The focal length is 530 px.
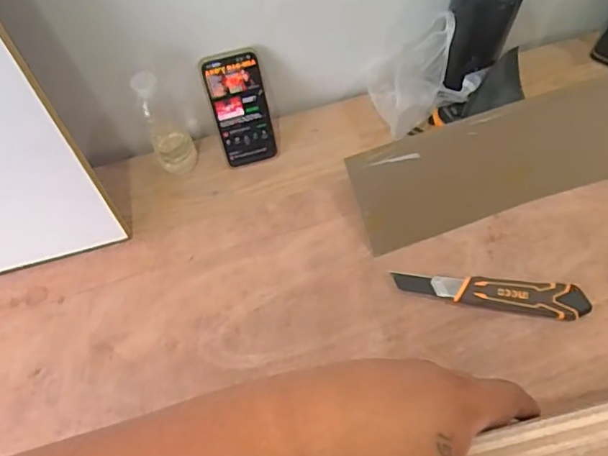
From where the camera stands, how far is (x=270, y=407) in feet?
0.726

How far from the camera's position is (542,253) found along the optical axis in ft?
2.310

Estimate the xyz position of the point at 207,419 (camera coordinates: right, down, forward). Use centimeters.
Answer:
(-4.0, 7.9, 21.9)

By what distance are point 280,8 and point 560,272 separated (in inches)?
20.45

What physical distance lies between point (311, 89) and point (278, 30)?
0.330ft

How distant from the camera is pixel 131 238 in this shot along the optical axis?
0.736m

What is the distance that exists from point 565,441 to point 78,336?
1.973 ft

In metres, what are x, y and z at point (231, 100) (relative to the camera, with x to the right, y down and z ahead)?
(-0.099, -0.173, 0.718)

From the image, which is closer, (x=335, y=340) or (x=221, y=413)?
(x=221, y=413)

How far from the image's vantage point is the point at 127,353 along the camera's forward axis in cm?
67.5

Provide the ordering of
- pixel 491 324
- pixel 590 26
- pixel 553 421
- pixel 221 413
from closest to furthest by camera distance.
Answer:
pixel 221 413 < pixel 553 421 < pixel 491 324 < pixel 590 26

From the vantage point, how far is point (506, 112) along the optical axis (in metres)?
0.716

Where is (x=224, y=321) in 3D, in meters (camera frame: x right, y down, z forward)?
(-0.104, 0.122, 0.686)

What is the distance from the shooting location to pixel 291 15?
0.745 m

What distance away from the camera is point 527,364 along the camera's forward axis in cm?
65.6

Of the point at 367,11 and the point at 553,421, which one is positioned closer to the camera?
the point at 553,421

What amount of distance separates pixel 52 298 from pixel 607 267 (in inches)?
28.96

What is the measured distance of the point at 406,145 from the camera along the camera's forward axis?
0.707m

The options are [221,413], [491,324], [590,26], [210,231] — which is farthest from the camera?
[590,26]

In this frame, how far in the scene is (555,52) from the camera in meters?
0.835

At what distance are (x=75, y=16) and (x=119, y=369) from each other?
0.425 metres

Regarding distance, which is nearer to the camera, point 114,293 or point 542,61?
point 114,293

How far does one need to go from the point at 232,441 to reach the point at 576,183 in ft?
2.294
